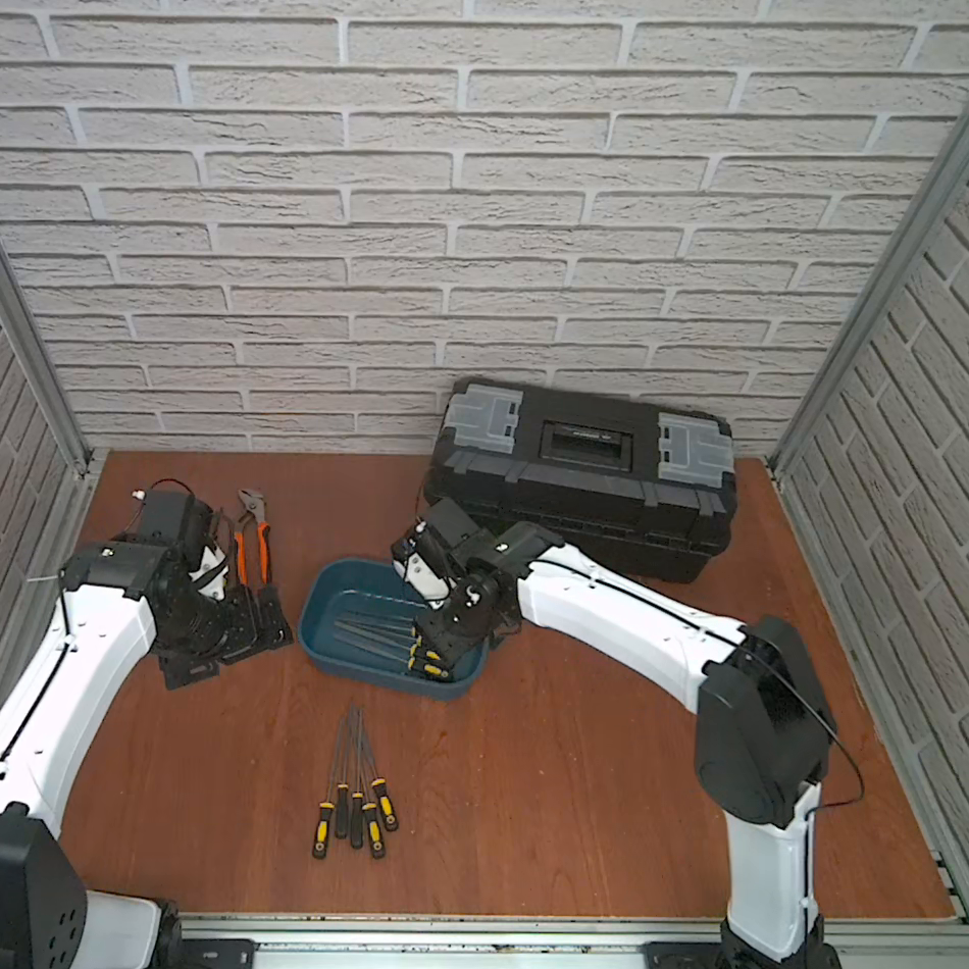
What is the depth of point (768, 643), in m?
0.523
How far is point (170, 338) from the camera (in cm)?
109.8
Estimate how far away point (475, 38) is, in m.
0.793
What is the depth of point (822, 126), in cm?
86.5
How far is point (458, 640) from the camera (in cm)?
81.4
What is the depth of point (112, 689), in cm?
52.7
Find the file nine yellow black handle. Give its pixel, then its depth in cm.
(409, 645), 99.7 cm
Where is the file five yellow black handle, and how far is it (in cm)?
(387, 812), 85.6 cm
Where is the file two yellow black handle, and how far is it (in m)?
(341, 793), 0.872 m
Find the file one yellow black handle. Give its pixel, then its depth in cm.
(320, 848), 83.1 cm
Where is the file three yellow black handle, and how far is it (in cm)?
(356, 803), 86.7 cm
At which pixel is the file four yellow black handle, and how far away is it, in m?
(376, 837), 0.837 m
